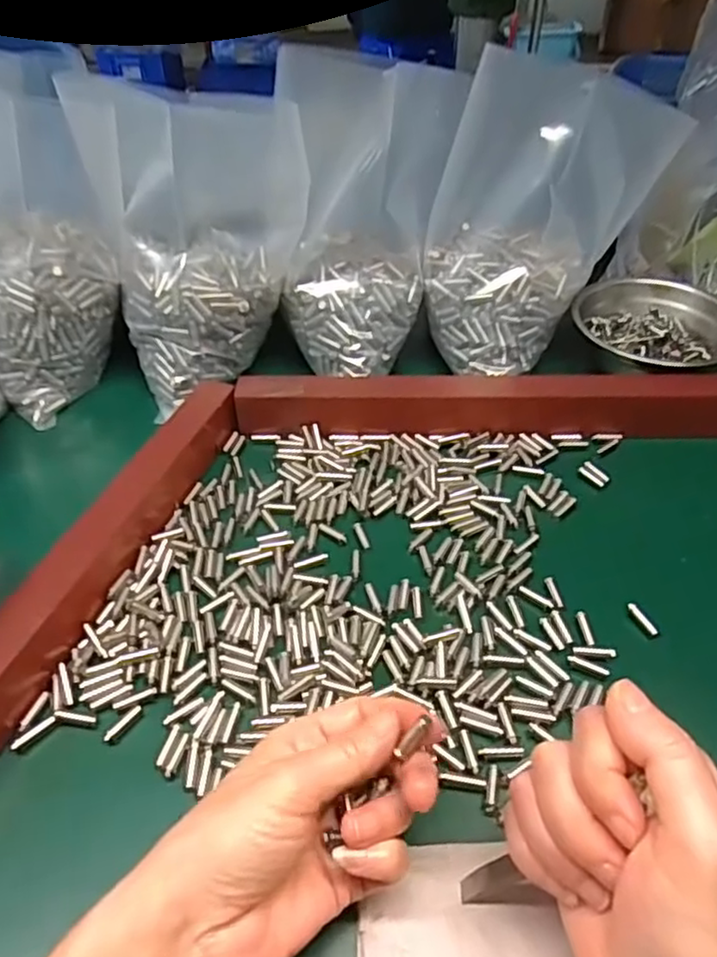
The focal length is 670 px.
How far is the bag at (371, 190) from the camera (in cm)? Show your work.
Edges: (374, 57), (315, 373)
True span: about 23.3 cm
Span in pixels = sqrt((374 - 315)^2 + (373 - 57)^2) = 321 px
Depth = focal length * true span / span in pixels = 670 * 23.3 / 321 = 48.6 cm
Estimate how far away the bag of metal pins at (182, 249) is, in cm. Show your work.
Edges: (61, 75), (165, 421)
True span: about 26.5 cm
Span in pixels = sqrt((165 - 61)^2 + (421 - 75)^2) = 361 px
Depth = focal length * true span / span in pixels = 670 * 26.5 / 361 = 49.2 cm
